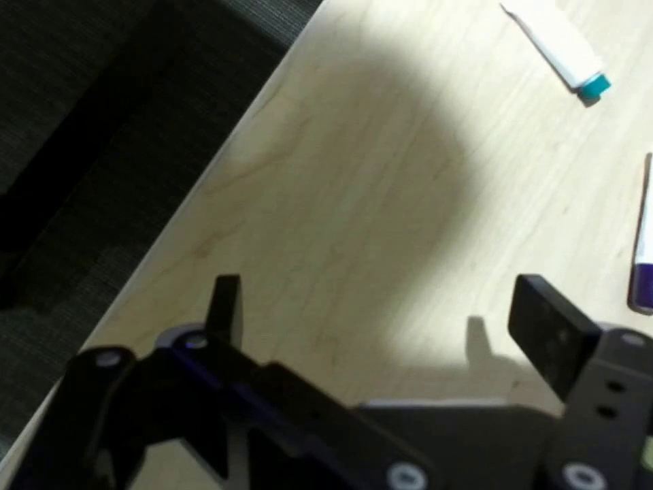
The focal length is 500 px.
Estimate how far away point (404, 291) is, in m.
0.243
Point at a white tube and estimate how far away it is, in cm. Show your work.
Location: (559, 41)
Edge pixels: (543, 55), (575, 28)
Span in pixels = sqrt((575 - 543)^2 + (55 - 28)^2) = 42 px
Physical span: about 2.0 cm
Depth = focal length * physical span / span in pixels = 500 * 2.0 / 42 = 23.8 cm
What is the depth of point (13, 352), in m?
0.933
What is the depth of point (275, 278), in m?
0.235
